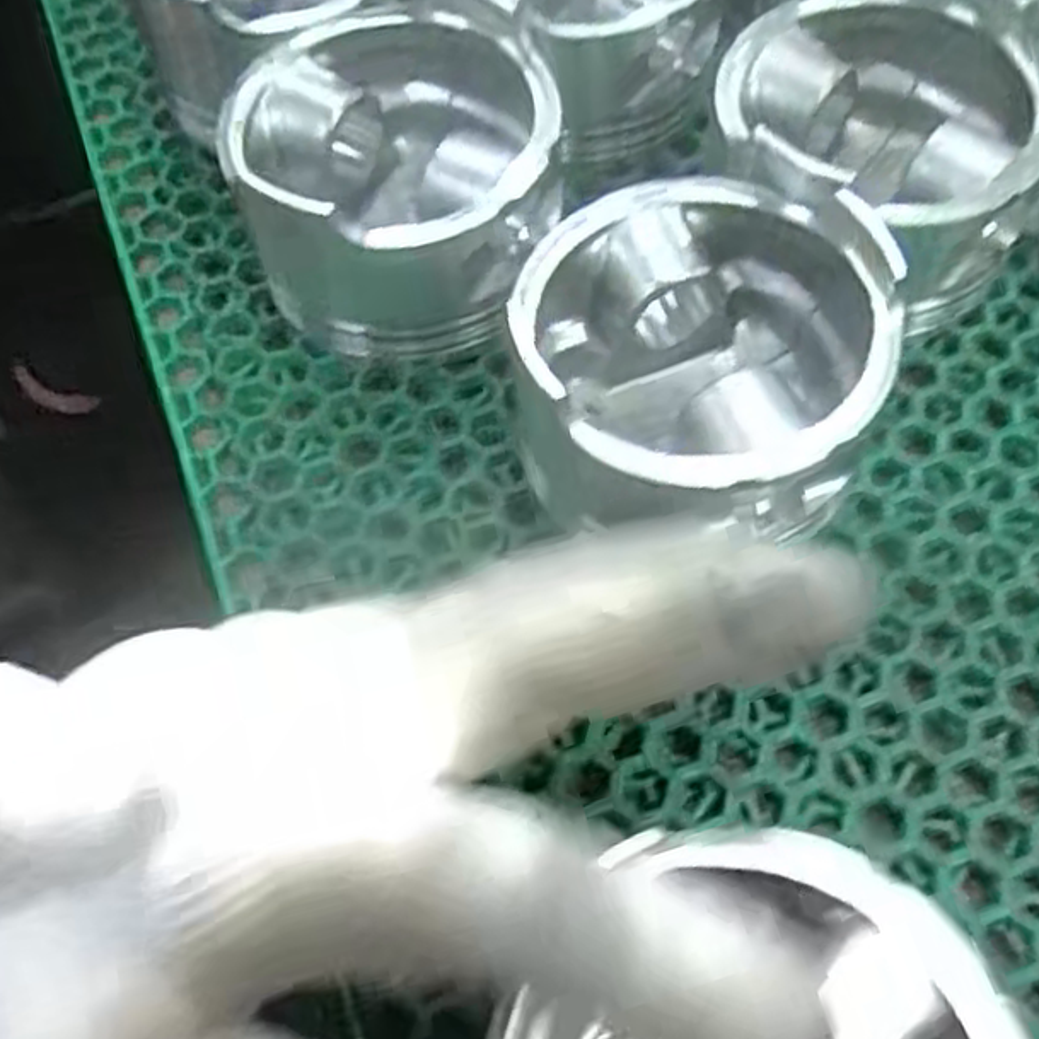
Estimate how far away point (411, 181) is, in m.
0.25
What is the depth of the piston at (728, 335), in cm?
24.5
